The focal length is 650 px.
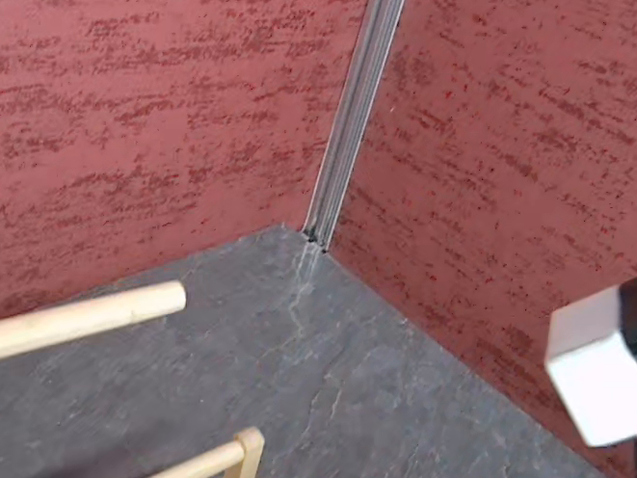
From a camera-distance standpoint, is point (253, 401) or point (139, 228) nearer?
point (253, 401)

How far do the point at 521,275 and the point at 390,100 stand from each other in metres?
0.280

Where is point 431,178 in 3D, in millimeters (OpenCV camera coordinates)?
(148, -73, 890)

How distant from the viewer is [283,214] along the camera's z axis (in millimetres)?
969

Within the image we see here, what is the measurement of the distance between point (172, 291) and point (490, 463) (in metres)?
0.462

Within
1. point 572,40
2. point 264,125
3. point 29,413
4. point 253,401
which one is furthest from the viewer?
point 264,125

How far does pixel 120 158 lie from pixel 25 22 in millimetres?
178

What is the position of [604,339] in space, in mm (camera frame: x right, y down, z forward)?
(72, 24, 168)

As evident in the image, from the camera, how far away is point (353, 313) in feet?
2.778

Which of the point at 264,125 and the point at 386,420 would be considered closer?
the point at 386,420

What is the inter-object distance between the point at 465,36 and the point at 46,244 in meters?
0.541

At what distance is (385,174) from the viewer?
0.938 metres

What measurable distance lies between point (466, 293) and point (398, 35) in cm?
33.4

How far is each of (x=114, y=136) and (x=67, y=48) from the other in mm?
110

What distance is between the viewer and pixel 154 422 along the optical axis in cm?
61.4

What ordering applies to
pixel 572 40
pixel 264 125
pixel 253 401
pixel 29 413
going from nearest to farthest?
1. pixel 29 413
2. pixel 253 401
3. pixel 572 40
4. pixel 264 125

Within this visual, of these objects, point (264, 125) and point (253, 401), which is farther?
point (264, 125)

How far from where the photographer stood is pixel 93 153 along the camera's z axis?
0.660 m

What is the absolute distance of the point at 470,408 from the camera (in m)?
0.764

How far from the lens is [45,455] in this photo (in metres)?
0.551

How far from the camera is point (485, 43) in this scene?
801 millimetres

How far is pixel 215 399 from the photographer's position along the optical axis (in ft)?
2.168

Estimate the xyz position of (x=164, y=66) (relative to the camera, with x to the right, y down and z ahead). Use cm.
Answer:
(-16.1, -16.4, 67.0)
